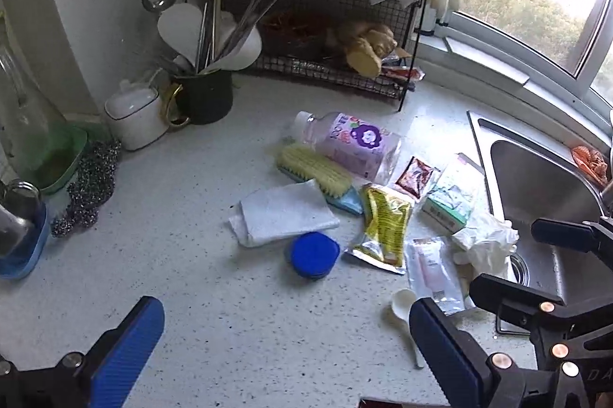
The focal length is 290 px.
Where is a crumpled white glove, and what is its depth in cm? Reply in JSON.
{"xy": [489, 240], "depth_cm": 24.4}
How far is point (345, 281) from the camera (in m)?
0.267
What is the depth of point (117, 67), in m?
0.322
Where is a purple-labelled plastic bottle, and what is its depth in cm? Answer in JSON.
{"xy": [351, 142], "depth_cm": 30.1}
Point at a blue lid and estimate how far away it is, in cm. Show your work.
Pixel: (313, 254)
Edge pixels: (290, 242), (332, 267)
Apparent size = √((332 - 290)² + (267 - 242)²) = 49 px
Real size ≈ 4.5 cm
Depth = focal length · real size / apparent size = 290 · 4.5 / 49 = 26.6 cm
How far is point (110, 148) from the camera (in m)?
0.312
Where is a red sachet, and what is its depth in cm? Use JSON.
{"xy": [414, 175], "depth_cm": 33.7}
